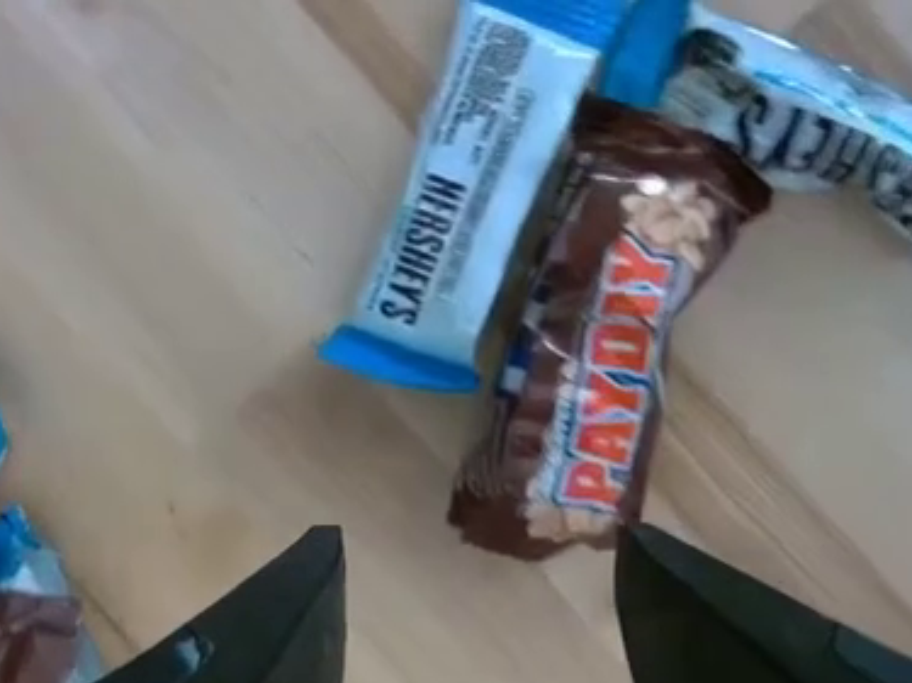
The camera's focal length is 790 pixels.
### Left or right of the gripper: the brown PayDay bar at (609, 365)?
Right

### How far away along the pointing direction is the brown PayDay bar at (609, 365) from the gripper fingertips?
5 centimeters

